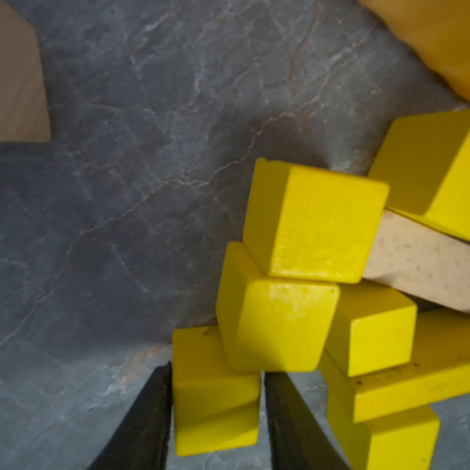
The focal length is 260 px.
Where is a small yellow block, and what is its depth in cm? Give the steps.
Position in the image: (212, 406)
Edges: (173, 392), (259, 388)
Size in the image = sqrt((259 - 173)**2 + (392 - 388)**2) = 86 px
Physical size ~ 2.7 cm
Distance = focal length * physical size / size in the image = 260 * 2.7 / 86 = 8.2 cm
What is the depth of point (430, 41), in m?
0.078
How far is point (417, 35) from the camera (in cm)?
7.8
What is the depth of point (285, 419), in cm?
7.0
